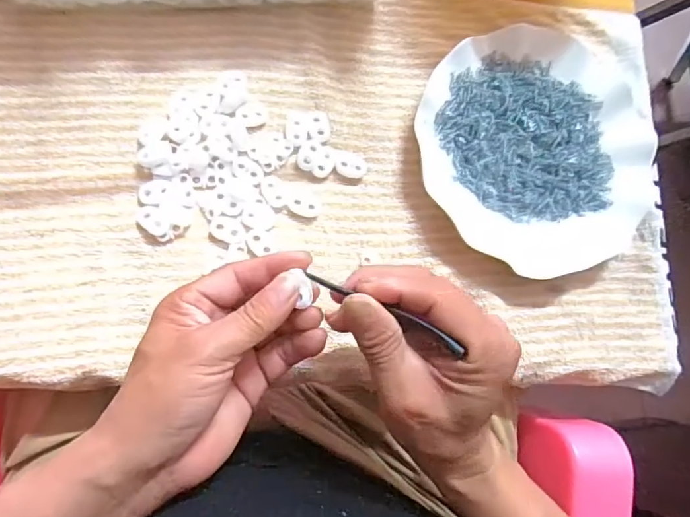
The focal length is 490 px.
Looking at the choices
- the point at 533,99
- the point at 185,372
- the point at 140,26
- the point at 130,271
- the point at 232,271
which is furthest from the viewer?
the point at 533,99

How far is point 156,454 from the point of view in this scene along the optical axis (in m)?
0.228

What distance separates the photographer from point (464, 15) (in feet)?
1.303

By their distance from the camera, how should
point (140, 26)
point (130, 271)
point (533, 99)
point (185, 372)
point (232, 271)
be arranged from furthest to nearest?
point (533, 99) → point (140, 26) → point (130, 271) → point (232, 271) → point (185, 372)

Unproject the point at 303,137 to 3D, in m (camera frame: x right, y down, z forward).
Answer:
(-0.030, -0.086, 0.345)

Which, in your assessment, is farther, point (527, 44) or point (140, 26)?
point (527, 44)

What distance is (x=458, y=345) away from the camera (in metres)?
0.240

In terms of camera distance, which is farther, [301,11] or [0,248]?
[301,11]

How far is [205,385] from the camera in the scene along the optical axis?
23.4cm

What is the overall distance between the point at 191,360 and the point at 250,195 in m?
0.135

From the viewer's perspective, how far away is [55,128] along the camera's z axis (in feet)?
1.031

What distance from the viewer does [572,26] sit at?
1.361 ft

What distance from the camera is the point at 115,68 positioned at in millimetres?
332

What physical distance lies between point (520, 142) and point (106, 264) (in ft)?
0.999

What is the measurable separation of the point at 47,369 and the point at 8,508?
8.3cm

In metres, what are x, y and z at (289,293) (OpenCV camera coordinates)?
(-0.031, 0.019, 0.263)

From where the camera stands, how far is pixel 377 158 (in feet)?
1.182

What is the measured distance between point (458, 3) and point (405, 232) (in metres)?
0.193

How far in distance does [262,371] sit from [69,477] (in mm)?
110

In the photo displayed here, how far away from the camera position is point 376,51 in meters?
0.376

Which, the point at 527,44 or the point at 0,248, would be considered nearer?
the point at 0,248

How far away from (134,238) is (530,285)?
0.911 ft

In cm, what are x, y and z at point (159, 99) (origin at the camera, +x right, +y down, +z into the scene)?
(-12.7, -10.9, 33.1)
